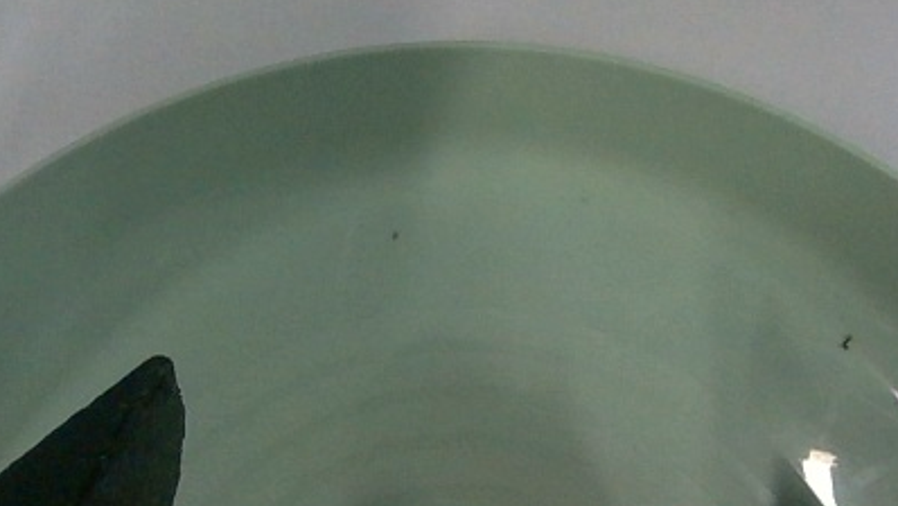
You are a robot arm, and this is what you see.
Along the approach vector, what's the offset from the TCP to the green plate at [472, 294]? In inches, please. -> 1.2 inches in the pointing direction.
